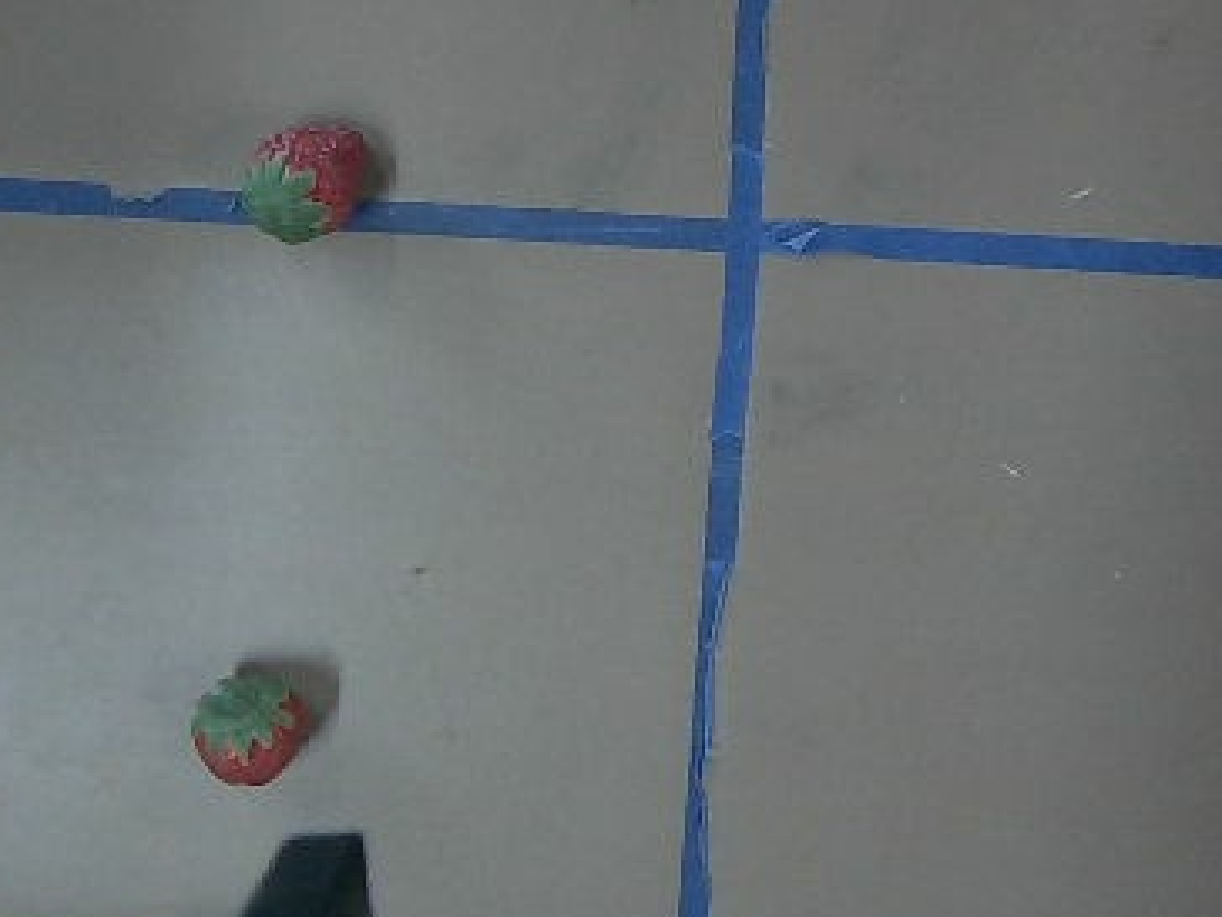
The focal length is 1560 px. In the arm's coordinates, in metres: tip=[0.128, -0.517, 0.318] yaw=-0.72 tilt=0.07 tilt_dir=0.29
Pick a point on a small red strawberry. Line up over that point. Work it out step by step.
Small red strawberry: pixel (303, 169)
Spot straight below the gripper: (728, 446)
Gap right in the image ≈ -0.118 m
Gap up in the image ≈ 0.086 m
Image right, in the arm's axes = (cos(yaw), sin(yaw)) = (cos(-0.72), sin(-0.72)) = (0.752, -0.659)
Image up, in the arm's axes = (-sin(yaw), cos(yaw)) = (0.659, 0.752)
Move = gap right × image right + gap up × image up = -0.118 × (0.752, -0.659) + 0.086 × (0.659, 0.752) = (-0.032, 0.142) m
Target = tip + move = (0.128, -0.517) + (-0.032, 0.142) = (0.096, -0.375) m
Distance to move = √((-0.032)² + 0.142²) = 0.146 m
Lined up to begin with (within 0.02 m)? 0.146 ≥ 0.02, so no
